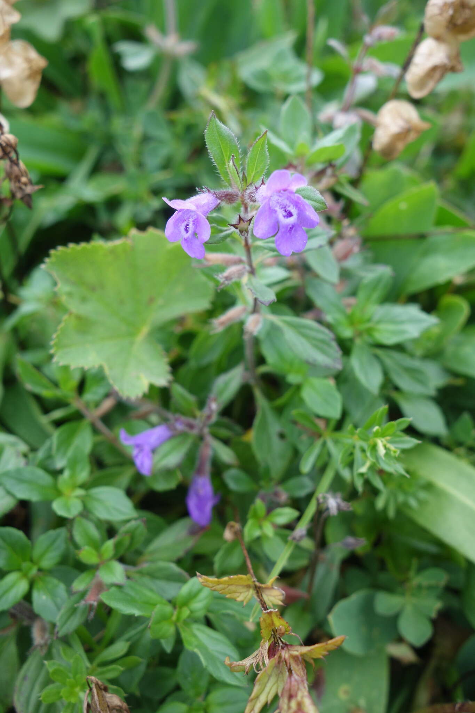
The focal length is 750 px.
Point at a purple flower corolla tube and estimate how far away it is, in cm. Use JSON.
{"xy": [284, 212], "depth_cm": 10.8}
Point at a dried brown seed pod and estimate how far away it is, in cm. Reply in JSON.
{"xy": [432, 65], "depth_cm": 14.5}
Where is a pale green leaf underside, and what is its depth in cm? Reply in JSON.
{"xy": [124, 305], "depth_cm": 15.7}
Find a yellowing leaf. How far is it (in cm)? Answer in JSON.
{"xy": [243, 588], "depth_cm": 11.6}
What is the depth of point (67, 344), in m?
0.147
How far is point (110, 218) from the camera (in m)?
0.191
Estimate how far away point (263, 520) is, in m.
0.136
